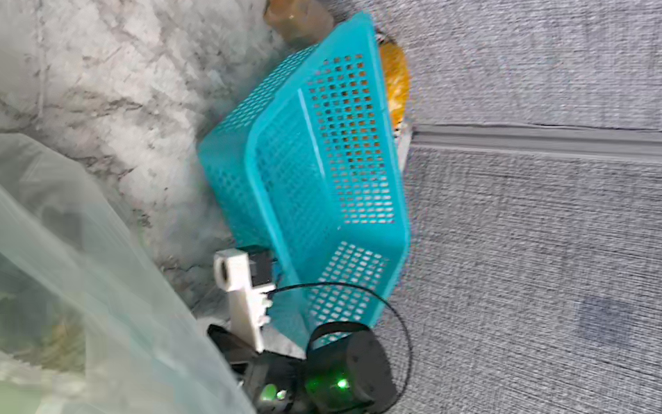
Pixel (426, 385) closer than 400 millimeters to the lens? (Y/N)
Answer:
N
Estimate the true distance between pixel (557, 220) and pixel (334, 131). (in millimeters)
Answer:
481
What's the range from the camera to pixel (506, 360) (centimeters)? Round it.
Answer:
88
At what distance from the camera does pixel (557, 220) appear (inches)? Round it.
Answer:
35
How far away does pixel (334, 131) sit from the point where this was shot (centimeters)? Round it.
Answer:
64
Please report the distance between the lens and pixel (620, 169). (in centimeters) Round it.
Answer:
88
